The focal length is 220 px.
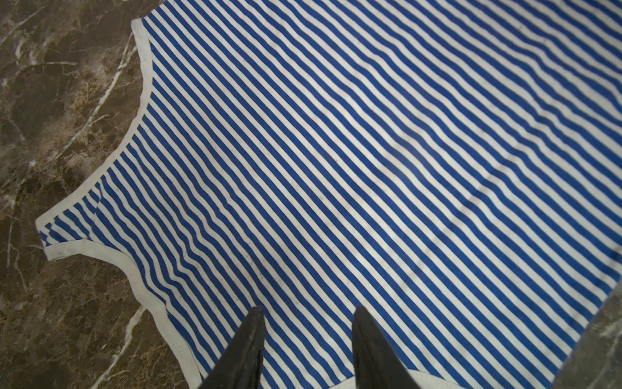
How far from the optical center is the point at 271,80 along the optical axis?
192 mm

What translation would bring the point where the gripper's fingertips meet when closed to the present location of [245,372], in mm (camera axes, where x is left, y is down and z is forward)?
(19, 1, -29)

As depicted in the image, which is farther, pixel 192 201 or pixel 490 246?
pixel 192 201

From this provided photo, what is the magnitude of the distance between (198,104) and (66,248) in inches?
7.14

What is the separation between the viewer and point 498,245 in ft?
0.497

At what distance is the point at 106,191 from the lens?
20.8 cm

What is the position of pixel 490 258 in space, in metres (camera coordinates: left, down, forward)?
(-0.127, 0.042, 0.151)

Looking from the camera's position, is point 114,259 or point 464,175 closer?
point 464,175

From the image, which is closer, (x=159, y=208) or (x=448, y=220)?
(x=448, y=220)

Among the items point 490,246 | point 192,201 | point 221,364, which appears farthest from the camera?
point 192,201

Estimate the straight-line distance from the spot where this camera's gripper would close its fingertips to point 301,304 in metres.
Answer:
0.079

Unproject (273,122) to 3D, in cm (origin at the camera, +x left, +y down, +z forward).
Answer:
(3.0, -5.8, 18.8)

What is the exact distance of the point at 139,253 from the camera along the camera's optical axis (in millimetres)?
196

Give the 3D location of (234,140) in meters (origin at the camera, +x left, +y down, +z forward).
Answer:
(0.065, -0.044, 0.192)

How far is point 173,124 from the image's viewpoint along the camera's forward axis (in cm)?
20.4

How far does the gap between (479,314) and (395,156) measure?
11.8 cm

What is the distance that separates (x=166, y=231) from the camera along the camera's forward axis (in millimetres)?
194

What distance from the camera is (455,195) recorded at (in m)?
0.159

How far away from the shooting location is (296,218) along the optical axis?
0.176m

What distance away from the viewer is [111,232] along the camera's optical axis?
20.3cm

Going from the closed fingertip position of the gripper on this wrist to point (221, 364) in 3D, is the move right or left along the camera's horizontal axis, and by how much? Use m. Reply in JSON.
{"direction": "left", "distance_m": 0.026}

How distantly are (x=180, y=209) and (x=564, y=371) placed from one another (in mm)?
299

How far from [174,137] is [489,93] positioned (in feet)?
0.867

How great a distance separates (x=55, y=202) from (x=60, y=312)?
0.324ft

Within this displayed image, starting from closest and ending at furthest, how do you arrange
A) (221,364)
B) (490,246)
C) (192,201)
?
(221,364) < (490,246) < (192,201)

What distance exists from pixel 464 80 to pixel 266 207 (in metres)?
0.180

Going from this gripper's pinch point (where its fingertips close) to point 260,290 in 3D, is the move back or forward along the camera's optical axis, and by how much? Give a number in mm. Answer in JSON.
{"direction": "forward", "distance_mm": 79}
